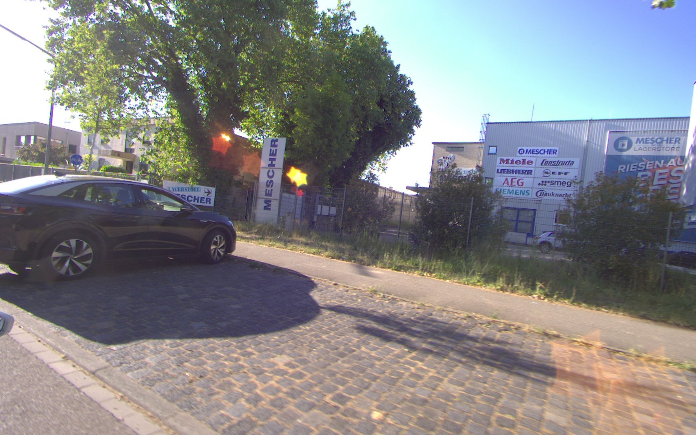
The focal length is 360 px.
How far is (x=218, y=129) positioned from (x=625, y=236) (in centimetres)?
2305

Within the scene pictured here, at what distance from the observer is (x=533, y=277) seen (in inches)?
354

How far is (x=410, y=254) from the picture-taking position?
1190cm

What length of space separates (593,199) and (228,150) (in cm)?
2257

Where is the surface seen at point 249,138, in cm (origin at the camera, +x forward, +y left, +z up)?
(3316, 925, 795)

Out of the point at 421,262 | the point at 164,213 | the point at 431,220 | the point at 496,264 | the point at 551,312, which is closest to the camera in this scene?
the point at 551,312

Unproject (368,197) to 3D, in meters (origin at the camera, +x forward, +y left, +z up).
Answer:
(14.21, -0.74, 1.15)

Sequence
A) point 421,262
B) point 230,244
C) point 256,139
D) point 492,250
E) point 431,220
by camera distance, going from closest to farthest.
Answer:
point 230,244
point 421,262
point 492,250
point 431,220
point 256,139

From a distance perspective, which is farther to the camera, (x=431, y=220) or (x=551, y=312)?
(x=431, y=220)

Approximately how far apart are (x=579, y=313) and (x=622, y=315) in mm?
916

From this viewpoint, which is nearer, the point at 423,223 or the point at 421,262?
the point at 421,262

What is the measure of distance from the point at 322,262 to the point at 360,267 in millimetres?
993

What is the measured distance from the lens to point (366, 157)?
39.8 meters

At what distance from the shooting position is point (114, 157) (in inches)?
1231

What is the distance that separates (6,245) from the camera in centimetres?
495

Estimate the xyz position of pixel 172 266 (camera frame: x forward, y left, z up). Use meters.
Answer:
(7.34, 3.64, -0.78)

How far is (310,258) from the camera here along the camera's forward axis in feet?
32.7

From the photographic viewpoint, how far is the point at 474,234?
11850 millimetres

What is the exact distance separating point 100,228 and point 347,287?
4.29 m

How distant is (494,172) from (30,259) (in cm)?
3855

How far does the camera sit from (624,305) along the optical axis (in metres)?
7.37

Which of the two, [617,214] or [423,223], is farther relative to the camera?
[423,223]

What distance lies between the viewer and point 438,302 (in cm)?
645
